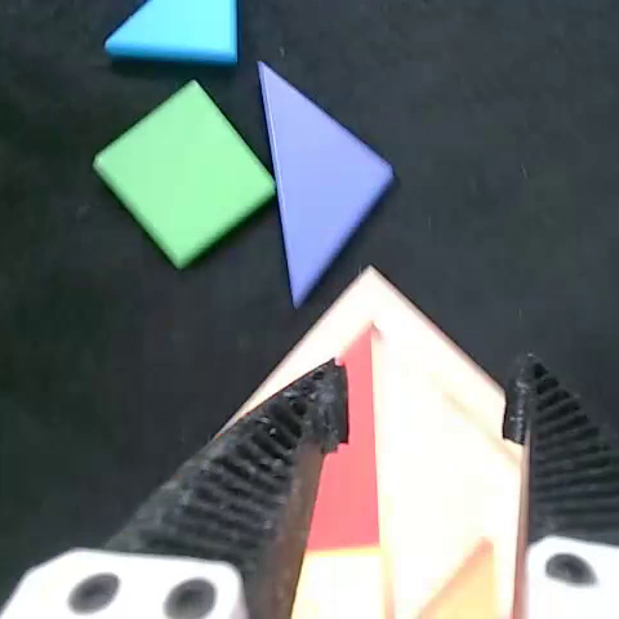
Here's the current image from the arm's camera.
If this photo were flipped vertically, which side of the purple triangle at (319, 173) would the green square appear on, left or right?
left

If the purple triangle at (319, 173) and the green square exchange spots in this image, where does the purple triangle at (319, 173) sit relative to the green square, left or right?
left

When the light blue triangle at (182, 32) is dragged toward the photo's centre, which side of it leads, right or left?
right

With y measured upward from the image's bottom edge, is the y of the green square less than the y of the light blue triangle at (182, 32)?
yes

